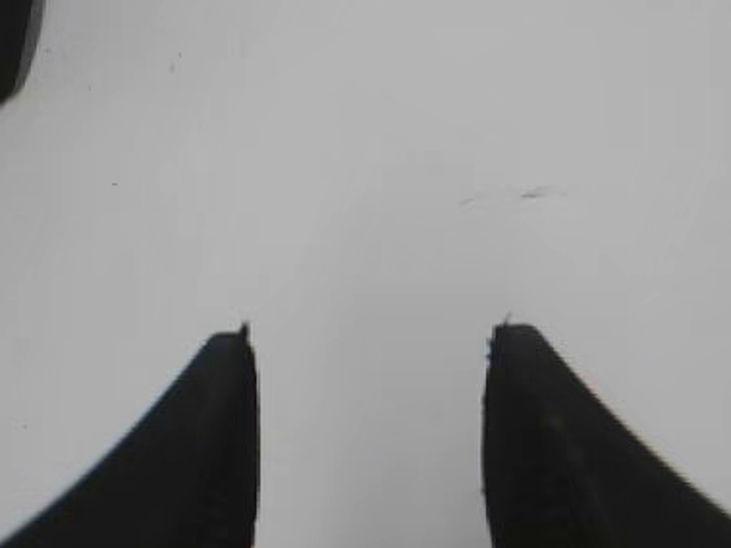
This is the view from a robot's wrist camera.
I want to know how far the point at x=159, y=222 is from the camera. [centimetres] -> 37.6
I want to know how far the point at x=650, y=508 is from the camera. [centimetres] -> 8.1
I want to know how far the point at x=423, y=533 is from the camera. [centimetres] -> 32.0
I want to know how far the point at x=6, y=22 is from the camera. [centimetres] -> 39.1
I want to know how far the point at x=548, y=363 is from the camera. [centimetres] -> 10.8
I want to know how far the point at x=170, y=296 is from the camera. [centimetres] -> 36.1
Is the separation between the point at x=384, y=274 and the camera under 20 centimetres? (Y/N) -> N
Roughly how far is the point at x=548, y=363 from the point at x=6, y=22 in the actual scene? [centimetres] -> 34.9
